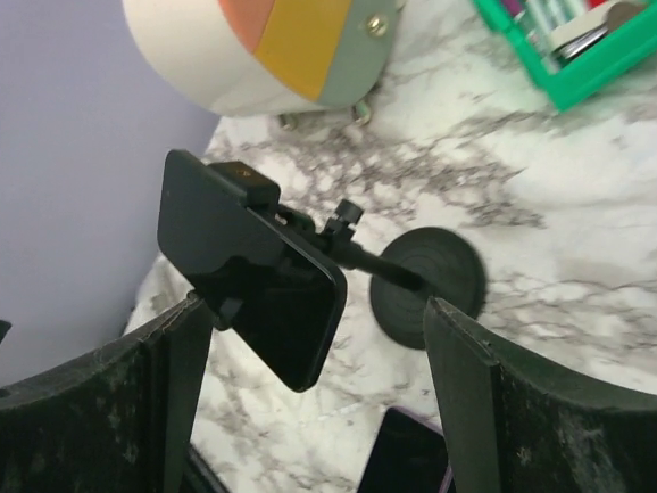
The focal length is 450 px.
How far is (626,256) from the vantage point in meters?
0.313

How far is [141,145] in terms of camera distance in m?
0.714

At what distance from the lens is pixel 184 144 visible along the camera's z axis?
0.761 metres

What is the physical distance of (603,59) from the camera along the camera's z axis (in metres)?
0.325

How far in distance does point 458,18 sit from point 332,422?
0.438 metres

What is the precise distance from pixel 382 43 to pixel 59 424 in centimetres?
50.3

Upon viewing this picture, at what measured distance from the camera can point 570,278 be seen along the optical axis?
33.3 centimetres

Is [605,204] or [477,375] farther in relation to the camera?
[605,204]

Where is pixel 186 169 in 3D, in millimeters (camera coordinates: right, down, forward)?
(-77, -42, 244)

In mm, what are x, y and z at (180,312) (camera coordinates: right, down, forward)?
(-43, 19, 128)

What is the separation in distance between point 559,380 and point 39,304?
78.0 centimetres

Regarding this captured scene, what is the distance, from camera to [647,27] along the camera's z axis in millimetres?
312

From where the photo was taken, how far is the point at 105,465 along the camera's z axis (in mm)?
81

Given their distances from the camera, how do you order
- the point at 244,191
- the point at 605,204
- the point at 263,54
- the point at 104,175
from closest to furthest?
the point at 244,191
the point at 605,204
the point at 263,54
the point at 104,175

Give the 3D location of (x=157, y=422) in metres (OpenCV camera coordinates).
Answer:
(-0.040, 0.042, 0.104)

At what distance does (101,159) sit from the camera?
682 mm

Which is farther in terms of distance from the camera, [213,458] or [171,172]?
[213,458]

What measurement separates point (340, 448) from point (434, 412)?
0.103 m

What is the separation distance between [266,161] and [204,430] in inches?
14.07

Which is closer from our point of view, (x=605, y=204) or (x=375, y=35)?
(x=605, y=204)

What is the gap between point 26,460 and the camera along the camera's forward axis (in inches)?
2.40

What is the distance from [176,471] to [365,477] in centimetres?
30.8

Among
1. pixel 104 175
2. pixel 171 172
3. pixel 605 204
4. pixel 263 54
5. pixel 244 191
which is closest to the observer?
pixel 244 191
